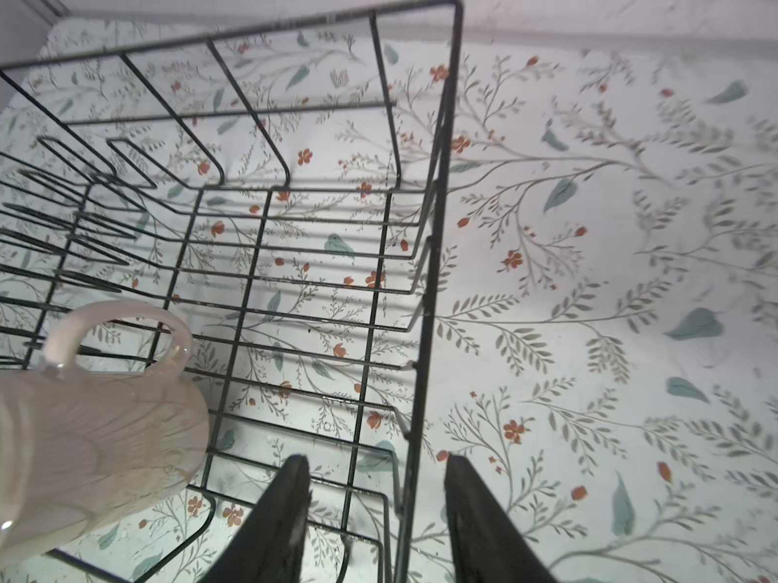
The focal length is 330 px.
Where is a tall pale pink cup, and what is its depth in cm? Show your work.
Location: (63, 438)
Edge pixels: (11, 370), (81, 536)
Size in pixels = sqrt((81 - 11)^2 + (536 - 370)^2) = 180 px
Physical size: about 9.2 cm
Distance = focal length * physical size / size in pixels = 330 * 9.2 / 180 = 16.9 cm
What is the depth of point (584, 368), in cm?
22.1
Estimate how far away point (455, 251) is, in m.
0.262
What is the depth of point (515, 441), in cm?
22.0
